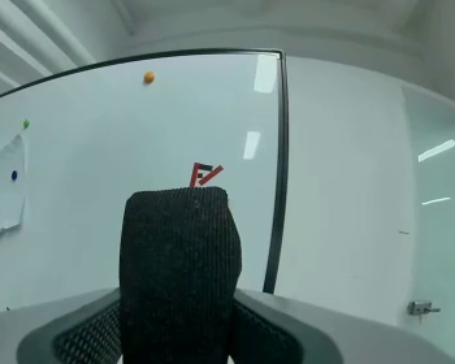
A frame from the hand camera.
(1) Please report the distance between the lens and the spot at pixel (48, 90).
Solution: It's 45.2 cm away.
(2) Checking: how far is the black felt eraser @ (177, 297) from the spot at pixel (280, 38)?
Solution: roughly 204.5 cm
(3) From the spot at pixel (48, 90), how far is the spot at pixel (172, 7)?
Solution: About 191.4 cm, straight-line.
